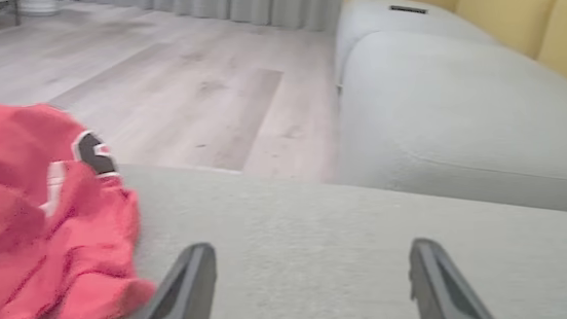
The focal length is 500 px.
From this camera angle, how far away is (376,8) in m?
2.18

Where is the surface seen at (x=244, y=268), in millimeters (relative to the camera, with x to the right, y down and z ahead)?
(-26, 74, 340)

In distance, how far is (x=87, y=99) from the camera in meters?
1.85

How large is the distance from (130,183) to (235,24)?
343.5 cm

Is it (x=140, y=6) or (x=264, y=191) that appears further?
(x=140, y=6)

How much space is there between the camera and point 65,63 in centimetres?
227.1

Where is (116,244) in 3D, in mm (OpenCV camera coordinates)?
(-102, 52, 308)

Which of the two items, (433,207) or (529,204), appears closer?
(433,207)

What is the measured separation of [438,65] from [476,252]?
82.8cm

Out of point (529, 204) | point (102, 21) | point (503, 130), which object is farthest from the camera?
point (102, 21)

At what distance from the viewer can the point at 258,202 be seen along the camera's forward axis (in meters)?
0.44

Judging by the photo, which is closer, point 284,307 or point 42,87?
point 284,307

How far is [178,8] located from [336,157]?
271.3 centimetres

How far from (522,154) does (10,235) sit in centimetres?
65.5

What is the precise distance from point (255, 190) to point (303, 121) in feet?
4.61

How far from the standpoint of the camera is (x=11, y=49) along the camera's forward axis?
237.1cm

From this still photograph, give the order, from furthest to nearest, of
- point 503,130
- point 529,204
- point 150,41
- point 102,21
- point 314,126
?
point 102,21 > point 150,41 > point 314,126 > point 503,130 > point 529,204

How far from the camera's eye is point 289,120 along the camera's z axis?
1843 millimetres

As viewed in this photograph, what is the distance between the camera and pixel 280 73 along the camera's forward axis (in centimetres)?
247.7

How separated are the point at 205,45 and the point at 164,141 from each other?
1.47 m

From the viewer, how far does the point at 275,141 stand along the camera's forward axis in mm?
1634

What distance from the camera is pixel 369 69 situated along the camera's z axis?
1.25 meters

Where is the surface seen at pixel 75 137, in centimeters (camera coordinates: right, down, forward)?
(-16.0, -1.6, 40.0)
